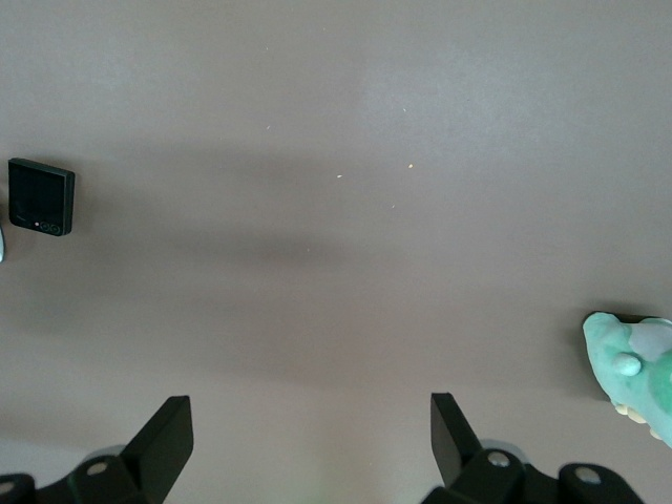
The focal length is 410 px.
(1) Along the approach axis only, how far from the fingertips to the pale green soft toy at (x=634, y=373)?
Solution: About 240 millimetres
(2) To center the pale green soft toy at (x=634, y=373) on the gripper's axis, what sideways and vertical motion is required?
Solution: Right 319 millimetres and down 93 millimetres
